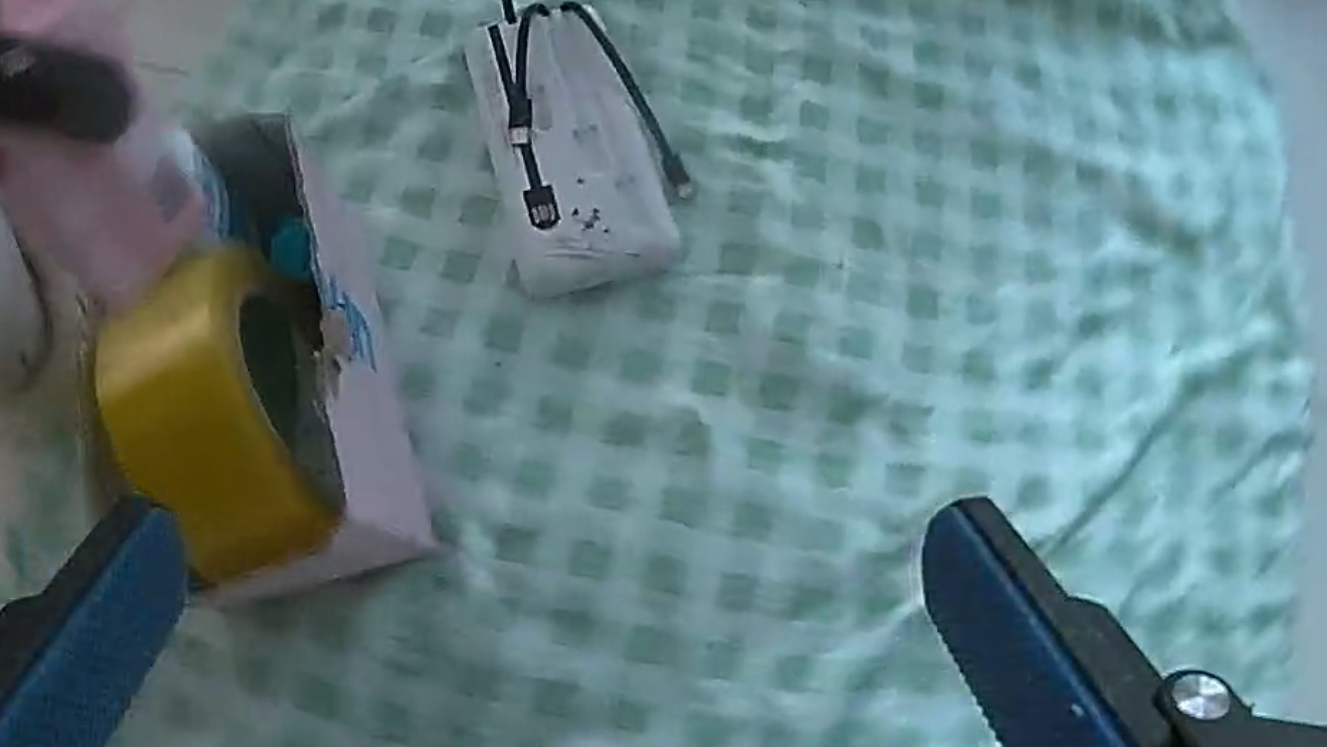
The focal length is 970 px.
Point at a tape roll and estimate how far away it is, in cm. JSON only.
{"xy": [197, 416], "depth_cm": 31.2}
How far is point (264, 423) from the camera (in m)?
0.315
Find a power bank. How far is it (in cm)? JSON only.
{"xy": [576, 155], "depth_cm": 45.5}
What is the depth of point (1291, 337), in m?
0.388
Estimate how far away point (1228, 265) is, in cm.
40.6
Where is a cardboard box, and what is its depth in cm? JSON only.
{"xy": [374, 443], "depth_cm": 36.8}
